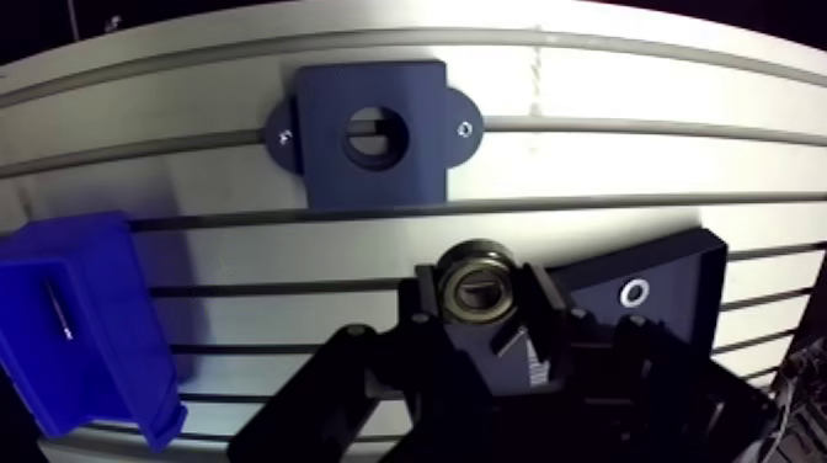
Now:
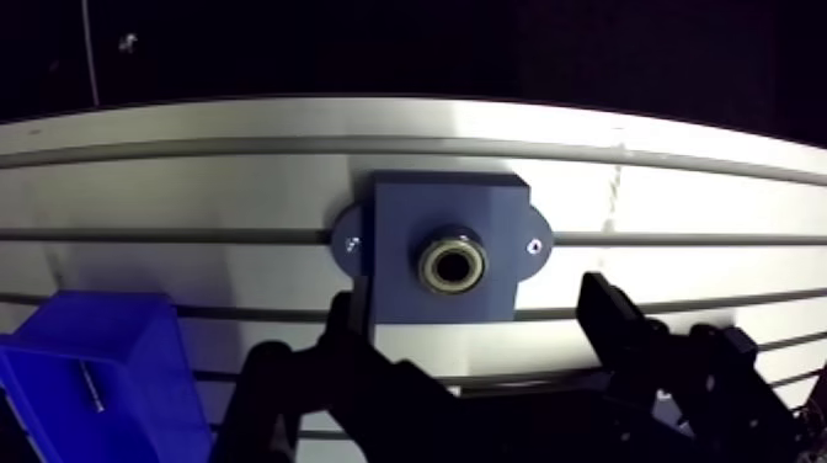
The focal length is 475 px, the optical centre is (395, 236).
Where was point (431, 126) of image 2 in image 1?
[350, 20]
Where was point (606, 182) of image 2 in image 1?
[526, 64]
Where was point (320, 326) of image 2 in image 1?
[261, 228]
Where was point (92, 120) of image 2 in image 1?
[51, 55]
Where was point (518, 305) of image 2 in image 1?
[453, 195]
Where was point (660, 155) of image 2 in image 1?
[588, 40]
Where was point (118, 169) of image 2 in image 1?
[75, 96]
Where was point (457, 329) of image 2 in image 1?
[398, 223]
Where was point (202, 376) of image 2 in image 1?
[160, 293]
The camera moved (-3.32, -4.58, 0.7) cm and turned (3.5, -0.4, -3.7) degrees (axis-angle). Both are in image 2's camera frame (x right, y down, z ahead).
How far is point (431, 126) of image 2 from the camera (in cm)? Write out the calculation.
In image 1: (350, 20)
Lens distortion: too large to triangulate
Estimated depth ≈ 23.0 cm
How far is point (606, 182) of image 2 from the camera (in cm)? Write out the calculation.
In image 1: (526, 64)
Lens distortion: too large to triangulate
Estimated depth ≈ 24.5 cm
